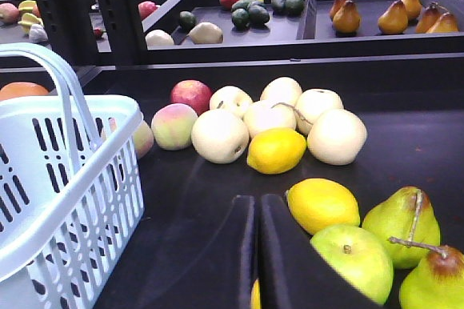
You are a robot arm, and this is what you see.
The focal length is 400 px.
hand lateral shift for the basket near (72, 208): Left by 0.144 meters.
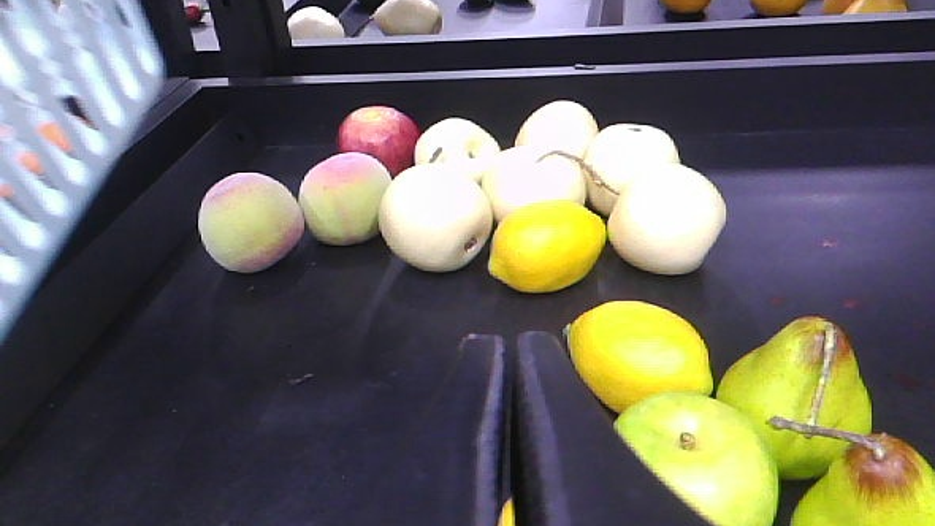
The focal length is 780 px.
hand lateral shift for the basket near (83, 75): Left by 0.184 meters.
